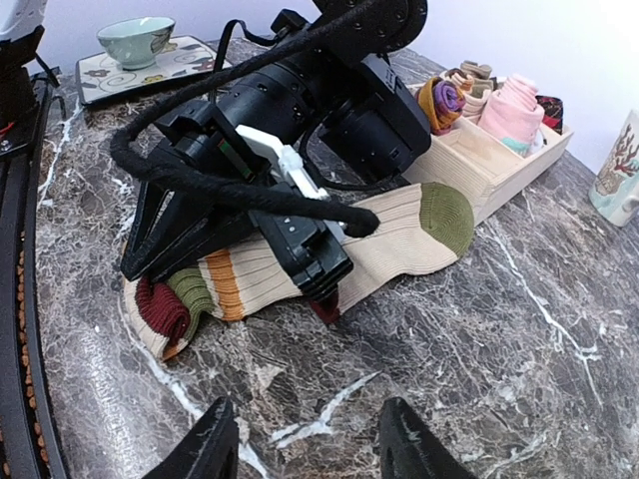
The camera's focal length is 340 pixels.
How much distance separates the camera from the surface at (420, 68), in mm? 572
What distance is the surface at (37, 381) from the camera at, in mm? 145
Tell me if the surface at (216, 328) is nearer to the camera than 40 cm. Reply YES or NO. YES
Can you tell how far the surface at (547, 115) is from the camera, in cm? 35.1
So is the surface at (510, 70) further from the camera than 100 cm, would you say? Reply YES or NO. NO
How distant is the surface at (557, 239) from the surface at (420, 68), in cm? 43.4
